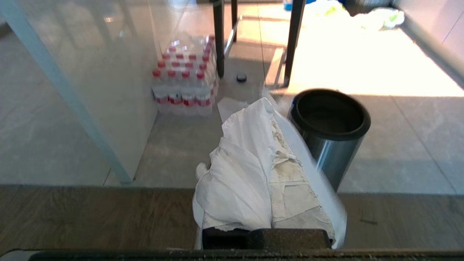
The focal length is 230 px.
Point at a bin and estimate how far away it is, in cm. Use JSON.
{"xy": [329, 117], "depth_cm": 72.1}
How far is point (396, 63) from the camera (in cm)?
137.1
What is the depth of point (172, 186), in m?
0.84
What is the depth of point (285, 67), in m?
1.16
